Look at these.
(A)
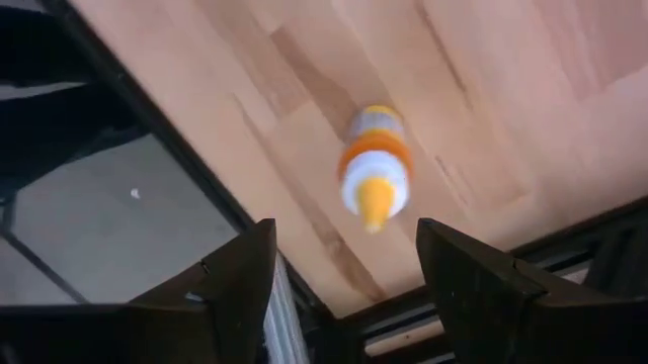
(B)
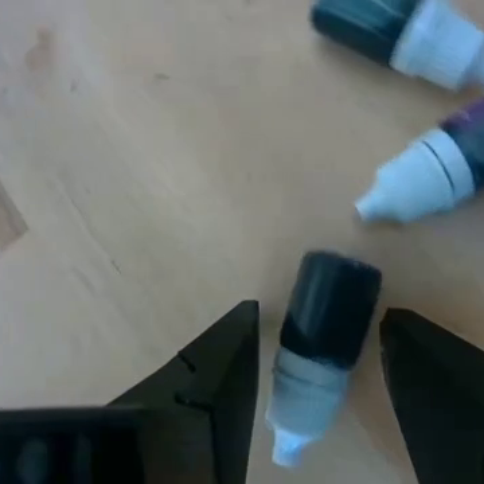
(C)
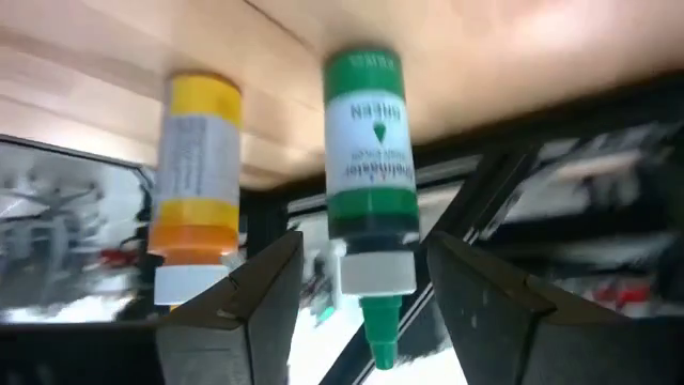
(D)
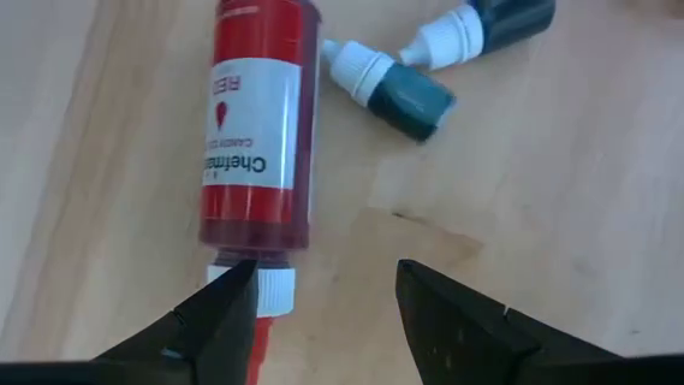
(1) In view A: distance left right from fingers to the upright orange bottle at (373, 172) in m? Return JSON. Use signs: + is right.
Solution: {"right_m": 0.010}
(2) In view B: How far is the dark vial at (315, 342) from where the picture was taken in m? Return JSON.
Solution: {"estimate_m": 0.094}
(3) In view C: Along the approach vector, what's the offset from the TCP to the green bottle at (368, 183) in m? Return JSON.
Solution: {"estimate_m": 0.022}
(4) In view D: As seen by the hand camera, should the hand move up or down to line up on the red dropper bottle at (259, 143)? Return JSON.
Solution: {"estimate": "up"}
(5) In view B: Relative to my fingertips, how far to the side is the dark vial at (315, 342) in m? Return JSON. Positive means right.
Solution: {"right_m": -0.004}
